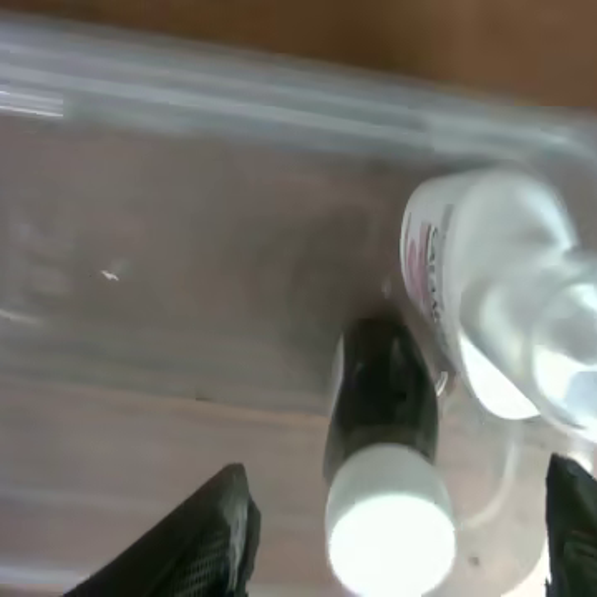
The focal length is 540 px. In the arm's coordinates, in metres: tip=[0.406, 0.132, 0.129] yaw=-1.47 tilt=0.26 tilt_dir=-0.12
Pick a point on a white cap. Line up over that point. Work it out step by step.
White cap: at (392, 534)
Going straight down, the gripper lands at: (364, 369)
Error right in the image ≈ 0.005 m
Error up in the image ≈ -0.023 m
Image right, in the arm's axes = (cos(yaw), sin(yaw)) = (cos(-1.47), sin(-1.47)) = (0.101, -0.995)
Image up, in the arm's axes = (-sin(yaw), cos(yaw)) = (0.995, 0.101)
Move = error right * image right + error up * image up = 0.005 * (0.101, -0.995) + (-0.023) * (0.995, 0.101) = (-0.022, -0.007) m
New position = tip + move = (0.406, 0.132) + (-0.022, -0.007) = (0.384, 0.125) m
Length of the move = sqrt((-0.022)^2 + (-0.007)^2) = 0.023 m
Lined up before moving (within 0.02 m)? 0.023 >= 0.02, so no
